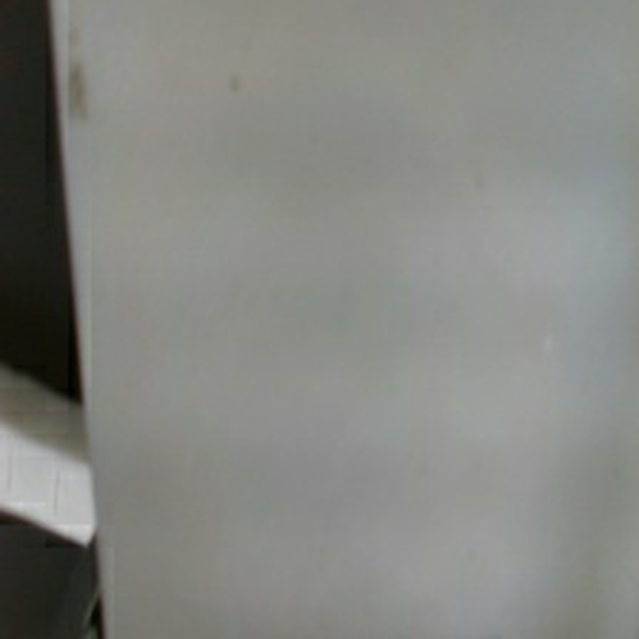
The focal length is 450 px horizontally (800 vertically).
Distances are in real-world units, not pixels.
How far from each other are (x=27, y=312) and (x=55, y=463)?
0.048 metres

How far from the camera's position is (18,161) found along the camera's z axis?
20.5 centimetres

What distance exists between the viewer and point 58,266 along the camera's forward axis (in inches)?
8.42

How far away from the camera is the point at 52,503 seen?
202 millimetres

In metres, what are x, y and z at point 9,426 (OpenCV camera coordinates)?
(-0.138, 0.028, 0.198)

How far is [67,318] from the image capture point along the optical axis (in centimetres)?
21.7

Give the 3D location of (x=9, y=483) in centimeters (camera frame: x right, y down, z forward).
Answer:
(-13.9, 4.2, 19.9)

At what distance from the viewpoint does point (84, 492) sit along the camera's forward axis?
200mm

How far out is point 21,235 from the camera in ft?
0.692

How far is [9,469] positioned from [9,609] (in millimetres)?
69

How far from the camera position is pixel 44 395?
21.3 cm

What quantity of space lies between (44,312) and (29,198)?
0.101 ft

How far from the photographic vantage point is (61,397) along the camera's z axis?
0.217 m

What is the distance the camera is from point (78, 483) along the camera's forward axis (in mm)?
200

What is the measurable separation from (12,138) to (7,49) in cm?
2.2

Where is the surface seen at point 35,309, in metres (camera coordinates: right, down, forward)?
(-0.138, -0.001, 0.217)
